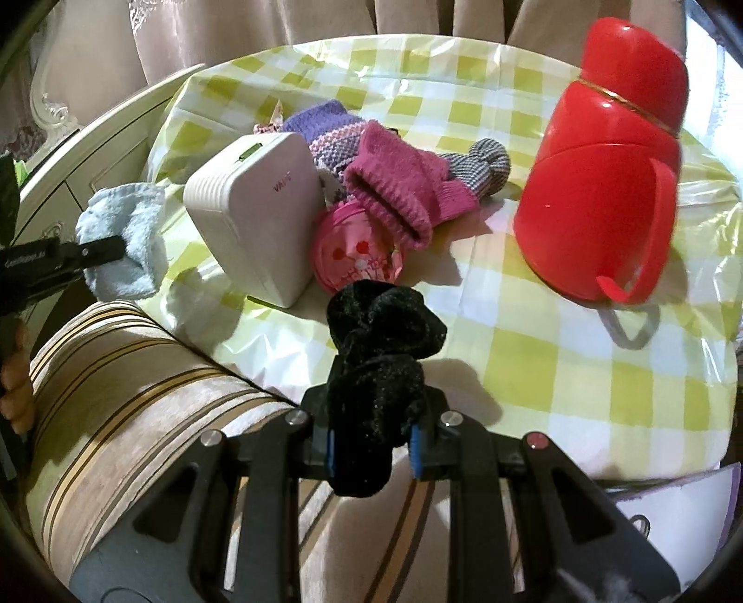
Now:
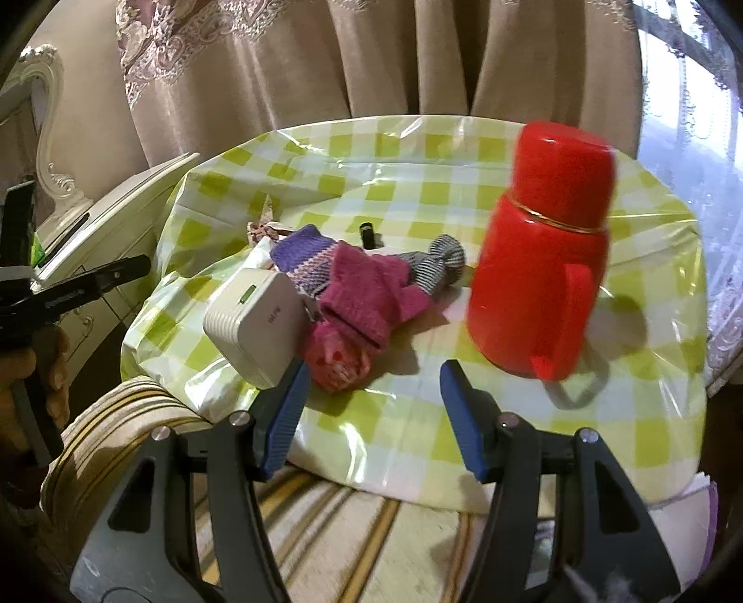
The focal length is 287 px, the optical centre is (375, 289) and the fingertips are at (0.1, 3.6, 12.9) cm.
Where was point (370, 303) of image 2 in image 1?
[408, 185]
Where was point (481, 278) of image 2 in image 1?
[542, 174]
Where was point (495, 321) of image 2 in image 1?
[557, 227]
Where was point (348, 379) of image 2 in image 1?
[373, 281]
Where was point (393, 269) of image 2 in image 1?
[431, 162]
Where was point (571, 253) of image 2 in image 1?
[656, 149]
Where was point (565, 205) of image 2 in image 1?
[650, 94]
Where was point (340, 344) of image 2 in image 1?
[368, 232]
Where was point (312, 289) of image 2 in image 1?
[334, 163]
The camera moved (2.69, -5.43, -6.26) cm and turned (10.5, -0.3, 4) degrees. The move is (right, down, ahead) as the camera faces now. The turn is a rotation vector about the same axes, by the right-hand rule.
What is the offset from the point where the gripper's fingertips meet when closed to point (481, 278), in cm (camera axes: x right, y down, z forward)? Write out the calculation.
Same point in image 1: (542, 174)
Lens distortion: too large to triangulate
Depth by eye ≈ 25.8 cm
Right of the camera ≈ 10.0 cm
Down from the camera ≈ -1.0 cm
Offset = (right, down, depth) − fingertips = (10.0, -1.0, 25.8) − (0.1, 3.6, 12.9) = (9.9, -4.6, 12.9) cm
Between the fingers? no
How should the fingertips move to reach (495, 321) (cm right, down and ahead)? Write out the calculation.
Same point in image 1: (557, 227)
Lens distortion: too large to triangulate
Depth by eye ≈ 24.6 cm
Right of the camera ≈ 11.0 cm
Down from the camera ≈ 2.9 cm
Offset = (right, down, depth) − fingertips = (11.0, 2.9, 24.6) − (0.1, 3.6, 12.9) = (10.9, -0.7, 11.7) cm
Between the fingers? no
